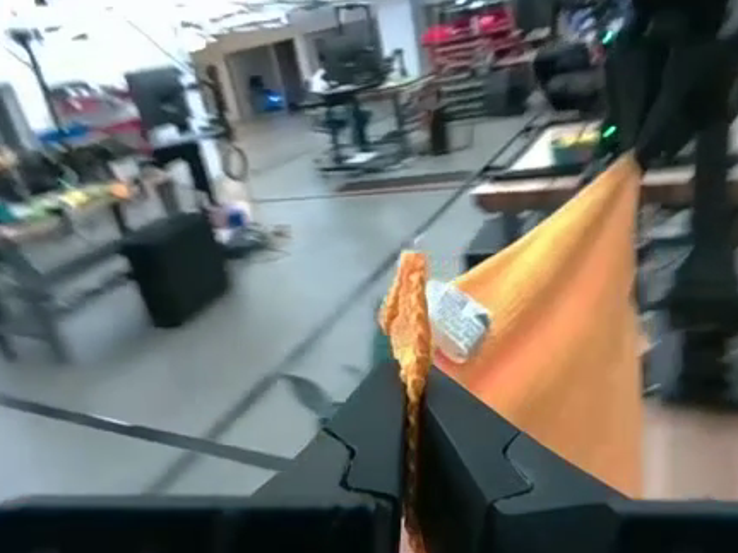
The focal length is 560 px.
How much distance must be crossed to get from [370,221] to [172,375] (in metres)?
2.440

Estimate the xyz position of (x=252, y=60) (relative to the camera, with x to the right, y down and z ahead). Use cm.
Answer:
(-120.3, -222.2, 575.8)

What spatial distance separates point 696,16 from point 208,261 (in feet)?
11.837

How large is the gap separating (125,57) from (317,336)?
323.6cm

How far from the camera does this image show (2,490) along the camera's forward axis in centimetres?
224.9

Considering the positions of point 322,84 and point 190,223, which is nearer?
point 190,223

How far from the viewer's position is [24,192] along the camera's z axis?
132.44 inches

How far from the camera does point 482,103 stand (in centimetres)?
564.5

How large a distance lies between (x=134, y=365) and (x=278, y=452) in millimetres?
1394

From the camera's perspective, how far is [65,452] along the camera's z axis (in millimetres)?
2437

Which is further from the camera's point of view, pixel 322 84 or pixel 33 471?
pixel 322 84

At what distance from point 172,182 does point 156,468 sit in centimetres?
257.0

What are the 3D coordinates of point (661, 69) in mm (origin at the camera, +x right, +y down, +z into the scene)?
(201, -142, 383)

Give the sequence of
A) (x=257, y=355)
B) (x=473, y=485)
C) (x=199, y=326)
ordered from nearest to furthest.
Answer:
(x=473, y=485)
(x=257, y=355)
(x=199, y=326)

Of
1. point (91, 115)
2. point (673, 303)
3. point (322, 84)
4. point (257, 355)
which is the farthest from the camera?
point (322, 84)

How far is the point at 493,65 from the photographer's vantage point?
5.516 metres

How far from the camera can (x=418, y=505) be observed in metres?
0.088

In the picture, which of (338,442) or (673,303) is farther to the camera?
(673,303)

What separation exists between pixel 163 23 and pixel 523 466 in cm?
574.6

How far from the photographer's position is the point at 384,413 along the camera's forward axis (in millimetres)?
79

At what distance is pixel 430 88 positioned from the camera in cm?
565.8

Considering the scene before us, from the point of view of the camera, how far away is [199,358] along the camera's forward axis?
310.4 centimetres

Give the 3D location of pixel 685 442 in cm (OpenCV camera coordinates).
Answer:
(36.4, 19.1, 63.0)
